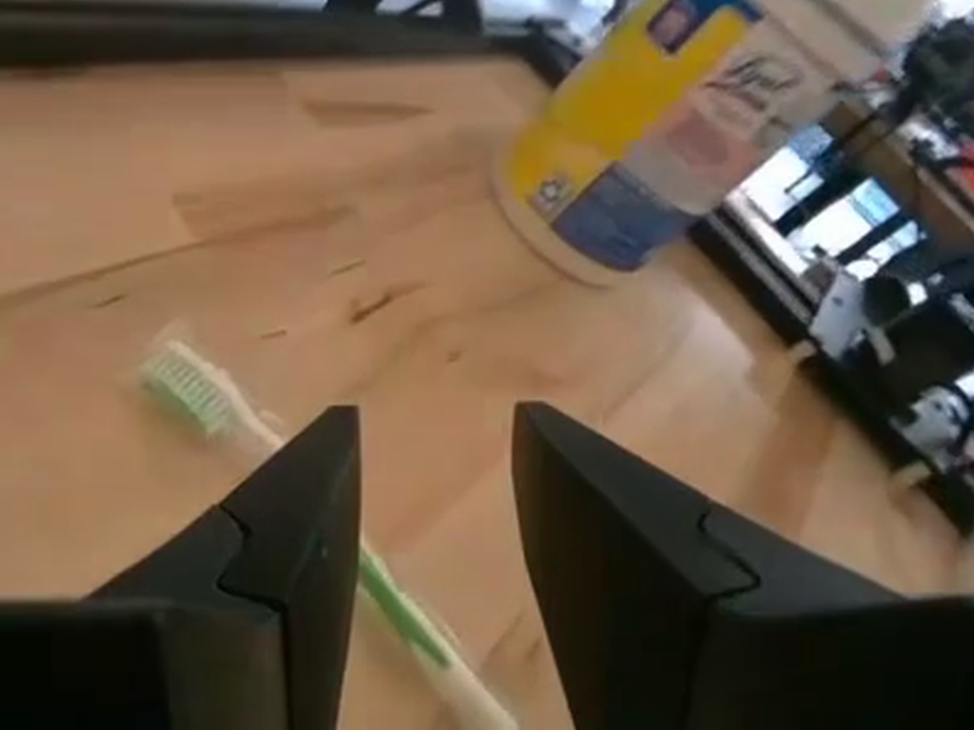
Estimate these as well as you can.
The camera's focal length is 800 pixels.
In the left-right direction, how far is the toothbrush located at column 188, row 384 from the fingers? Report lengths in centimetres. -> Lining my fingers up with the toothbrush located at column 188, row 384 takes a sideways move of 6.9 centimetres to the left.
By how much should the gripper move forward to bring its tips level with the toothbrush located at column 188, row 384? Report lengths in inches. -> Depth-wise, along the approach, the toothbrush located at column 188, row 384 lies in front of the fingers by 5.2 inches.
